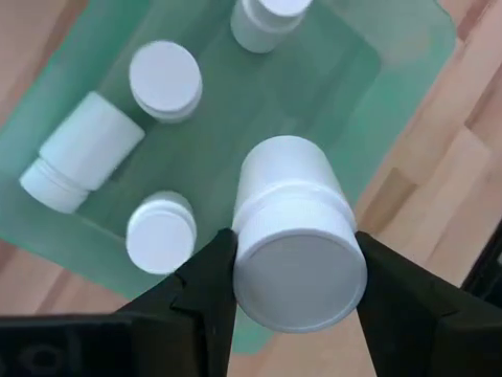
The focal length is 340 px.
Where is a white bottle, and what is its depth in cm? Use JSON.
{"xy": [96, 136], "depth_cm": 19.5}
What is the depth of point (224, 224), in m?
0.265
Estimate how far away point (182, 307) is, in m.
0.061
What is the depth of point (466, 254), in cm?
32.7
